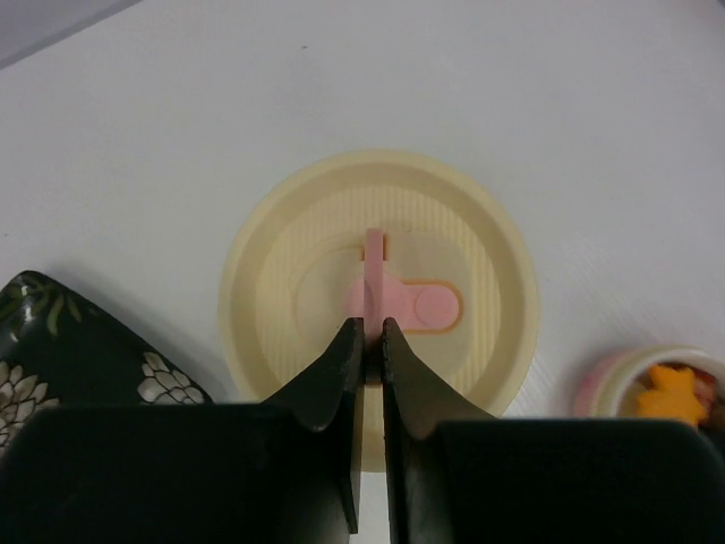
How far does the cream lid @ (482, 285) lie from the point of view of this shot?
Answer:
6.2 in
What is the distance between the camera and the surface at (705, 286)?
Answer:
13.4 in
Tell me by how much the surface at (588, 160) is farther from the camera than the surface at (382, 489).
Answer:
2.0 in
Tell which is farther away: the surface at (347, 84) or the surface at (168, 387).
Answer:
the surface at (347, 84)
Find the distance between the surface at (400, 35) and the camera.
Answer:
15.6 in
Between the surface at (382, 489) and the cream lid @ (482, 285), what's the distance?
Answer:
8.7 in
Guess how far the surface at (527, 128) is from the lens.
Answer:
14.7 in
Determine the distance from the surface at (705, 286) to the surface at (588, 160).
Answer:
5.2 in
